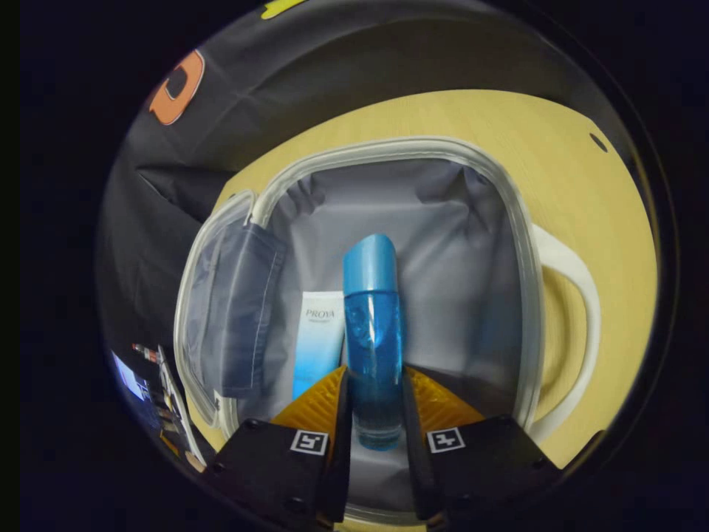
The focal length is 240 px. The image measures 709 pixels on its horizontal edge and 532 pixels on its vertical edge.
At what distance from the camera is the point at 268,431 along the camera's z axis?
0.07m

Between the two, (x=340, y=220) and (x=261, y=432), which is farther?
(x=340, y=220)

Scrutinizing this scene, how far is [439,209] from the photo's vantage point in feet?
0.56

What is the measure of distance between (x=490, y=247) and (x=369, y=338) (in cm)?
9.8

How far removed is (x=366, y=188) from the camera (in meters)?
0.19

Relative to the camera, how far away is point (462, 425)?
69mm

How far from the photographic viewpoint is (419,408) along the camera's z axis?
8.7 cm

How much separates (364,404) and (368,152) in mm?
189

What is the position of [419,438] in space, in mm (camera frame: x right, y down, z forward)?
(24, 73, 67)

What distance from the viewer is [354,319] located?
136mm

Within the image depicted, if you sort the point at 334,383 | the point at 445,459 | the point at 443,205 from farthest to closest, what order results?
the point at 443,205
the point at 334,383
the point at 445,459

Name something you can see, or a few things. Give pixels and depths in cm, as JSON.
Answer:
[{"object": "blue bottle", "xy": [373, 332], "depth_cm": 13.1}]

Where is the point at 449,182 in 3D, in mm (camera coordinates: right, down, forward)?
(65, -68, 152)

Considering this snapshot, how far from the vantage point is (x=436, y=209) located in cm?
17.1

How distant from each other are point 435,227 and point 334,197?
3.82 inches

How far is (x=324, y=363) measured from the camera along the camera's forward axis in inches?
6.03

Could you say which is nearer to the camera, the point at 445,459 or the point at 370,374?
the point at 445,459

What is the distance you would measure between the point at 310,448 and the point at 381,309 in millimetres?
92
